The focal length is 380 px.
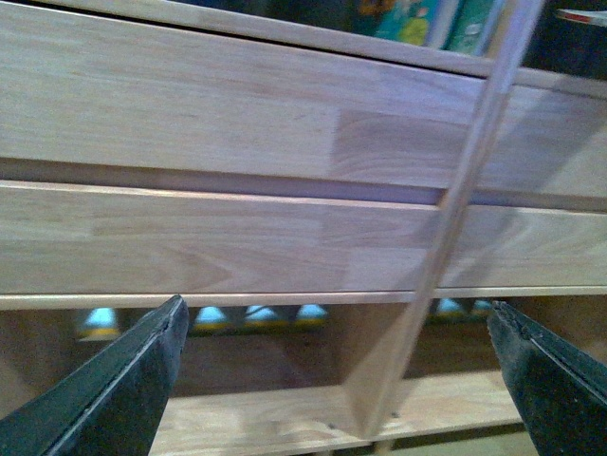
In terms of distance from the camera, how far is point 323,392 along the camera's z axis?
0.80 metres

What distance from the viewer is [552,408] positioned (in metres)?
0.08

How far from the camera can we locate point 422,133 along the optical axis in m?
0.42

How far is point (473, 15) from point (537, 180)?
223 mm

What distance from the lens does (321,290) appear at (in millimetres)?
502

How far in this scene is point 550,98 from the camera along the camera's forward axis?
440mm

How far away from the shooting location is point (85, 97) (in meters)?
0.33

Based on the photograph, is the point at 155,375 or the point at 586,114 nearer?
the point at 155,375

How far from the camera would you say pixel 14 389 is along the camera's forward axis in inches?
21.35

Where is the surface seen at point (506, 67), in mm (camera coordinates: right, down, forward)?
(220, -178, 404)

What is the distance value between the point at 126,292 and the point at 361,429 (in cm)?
52.9

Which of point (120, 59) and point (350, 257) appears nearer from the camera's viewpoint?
point (120, 59)

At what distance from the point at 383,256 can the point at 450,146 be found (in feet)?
0.52

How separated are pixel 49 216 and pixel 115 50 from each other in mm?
178

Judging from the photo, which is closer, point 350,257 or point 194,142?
point 194,142

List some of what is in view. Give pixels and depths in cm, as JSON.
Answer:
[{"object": "drawers", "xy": [236, 124], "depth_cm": 37.2}]

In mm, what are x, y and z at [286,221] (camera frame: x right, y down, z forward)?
(-19, -13, 438)

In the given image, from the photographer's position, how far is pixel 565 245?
56.6 centimetres
